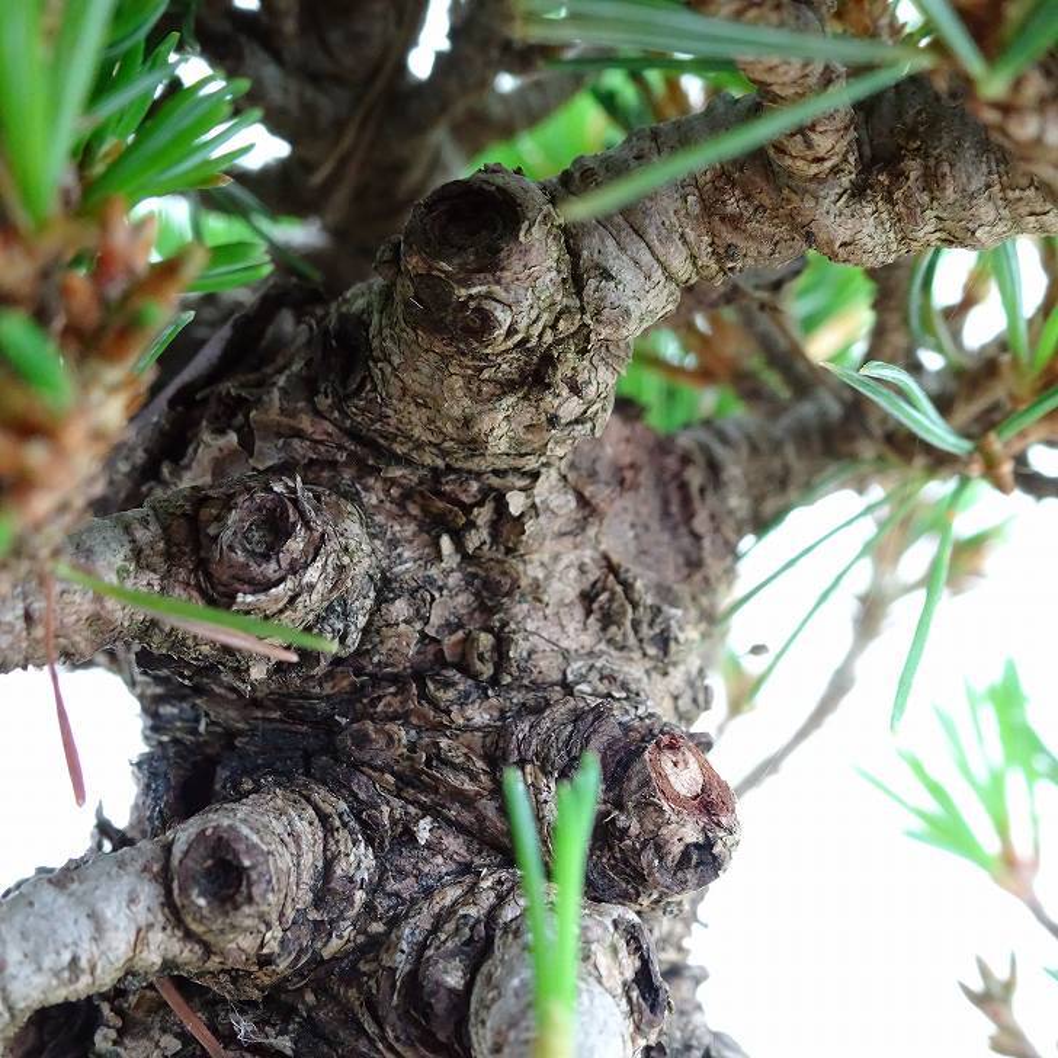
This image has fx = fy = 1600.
Query: what is distance of the green pine needle @ (725, 146) to the camera
Result: 129mm
Query: How far away does the thick branch @ (583, 289) sit from the point where this was shot?
Result: 177mm
